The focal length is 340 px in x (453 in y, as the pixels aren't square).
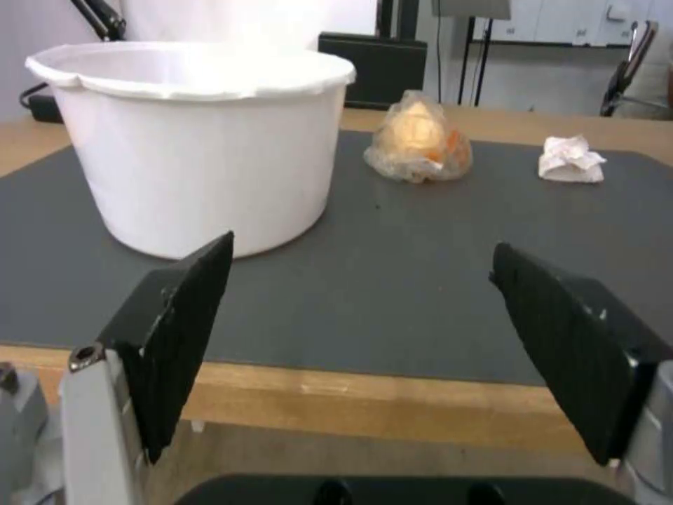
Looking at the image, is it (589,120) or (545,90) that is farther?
(545,90)

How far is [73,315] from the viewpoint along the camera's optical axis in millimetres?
191

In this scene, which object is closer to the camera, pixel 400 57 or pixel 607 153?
pixel 607 153

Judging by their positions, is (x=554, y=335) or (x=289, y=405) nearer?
(x=554, y=335)

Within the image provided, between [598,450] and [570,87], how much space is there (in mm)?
3440

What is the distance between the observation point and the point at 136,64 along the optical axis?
0.996 feet

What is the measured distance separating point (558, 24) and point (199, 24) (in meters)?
2.717

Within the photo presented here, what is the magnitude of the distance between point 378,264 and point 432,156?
5.61 inches

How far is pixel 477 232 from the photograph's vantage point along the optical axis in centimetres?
29.2

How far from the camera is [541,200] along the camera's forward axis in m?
0.351

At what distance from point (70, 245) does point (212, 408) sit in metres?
0.156

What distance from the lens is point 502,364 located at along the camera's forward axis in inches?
7.26

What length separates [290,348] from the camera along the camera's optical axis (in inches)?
7.29

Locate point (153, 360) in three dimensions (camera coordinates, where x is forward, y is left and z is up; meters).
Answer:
(0.079, 0.043, -0.019)

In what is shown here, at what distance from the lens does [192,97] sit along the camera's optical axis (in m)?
0.171

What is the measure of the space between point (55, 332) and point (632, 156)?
684mm

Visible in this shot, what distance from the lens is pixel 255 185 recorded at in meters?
0.205

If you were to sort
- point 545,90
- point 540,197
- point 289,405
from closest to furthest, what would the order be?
point 289,405
point 540,197
point 545,90

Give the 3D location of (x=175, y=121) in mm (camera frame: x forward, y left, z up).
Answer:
(178, 85, 53)

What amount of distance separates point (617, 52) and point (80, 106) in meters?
3.593

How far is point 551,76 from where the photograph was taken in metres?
2.740

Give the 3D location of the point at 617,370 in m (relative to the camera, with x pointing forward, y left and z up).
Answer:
(0.073, -0.061, -0.019)

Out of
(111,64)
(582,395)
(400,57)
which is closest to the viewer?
(582,395)
